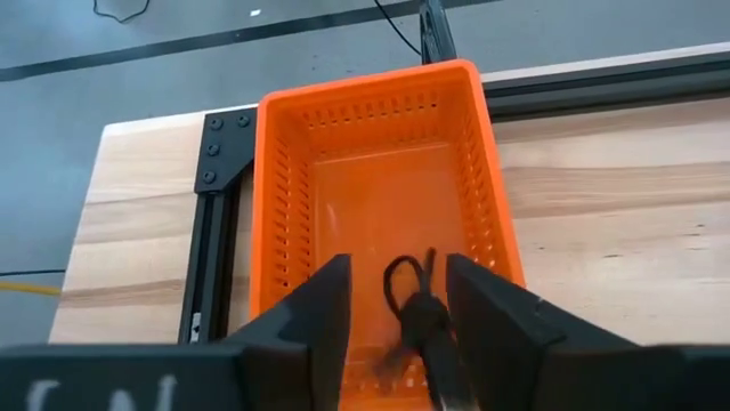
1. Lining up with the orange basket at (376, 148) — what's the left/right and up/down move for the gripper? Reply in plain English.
Depth aside, aligning with the orange basket at (376, 148) needs a move of 0.5 centimeters to the left and 1.2 centimeters up.
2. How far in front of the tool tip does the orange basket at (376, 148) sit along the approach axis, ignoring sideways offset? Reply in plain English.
The forward distance from the fingertips along the gripper's pointing direction to the orange basket at (376, 148) is 13.4 centimeters.
